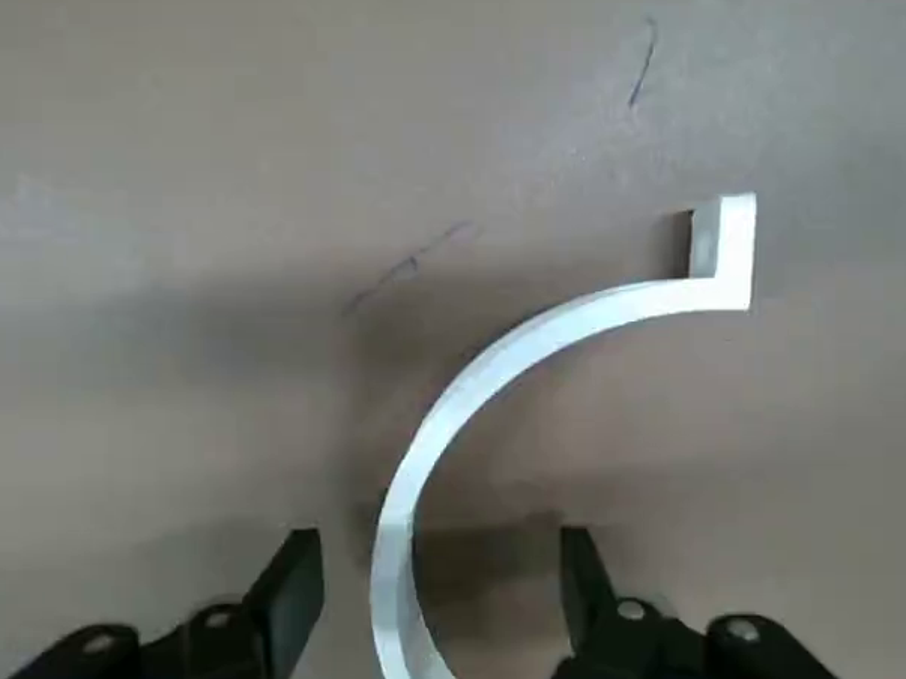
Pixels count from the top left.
If you want to line up with the large clamp at (520,347), is it a left or a right move? Tell me briefly. -> Pretty sure it's right.
How far is the large clamp at (520,347) from the tool's pointing line, up or down, in the wrist camera image, in cm? Tell me briefly. -> Move 5.7 centimetres up.
